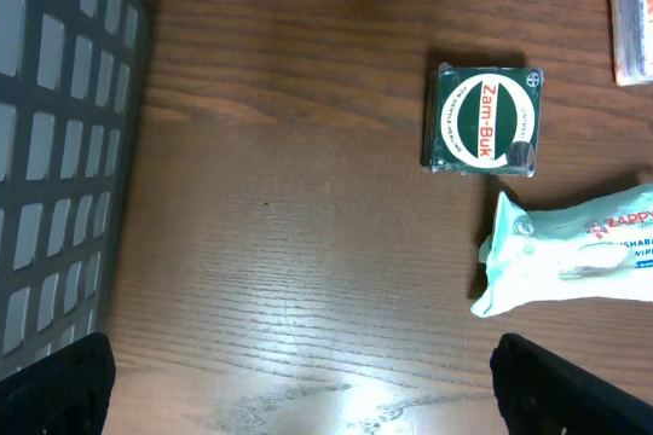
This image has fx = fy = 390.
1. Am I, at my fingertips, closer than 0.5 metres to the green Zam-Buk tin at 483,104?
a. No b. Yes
b
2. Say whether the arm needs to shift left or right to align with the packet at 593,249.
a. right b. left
a
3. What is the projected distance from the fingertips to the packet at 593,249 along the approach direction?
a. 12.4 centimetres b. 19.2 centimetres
a
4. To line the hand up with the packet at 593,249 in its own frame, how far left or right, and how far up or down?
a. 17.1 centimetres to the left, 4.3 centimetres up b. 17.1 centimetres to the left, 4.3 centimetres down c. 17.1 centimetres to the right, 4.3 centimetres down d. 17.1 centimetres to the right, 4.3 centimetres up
c
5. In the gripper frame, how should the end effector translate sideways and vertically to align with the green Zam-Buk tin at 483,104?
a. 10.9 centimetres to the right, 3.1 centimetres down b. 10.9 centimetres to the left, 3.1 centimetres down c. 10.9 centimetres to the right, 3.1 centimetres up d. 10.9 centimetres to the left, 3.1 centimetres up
c
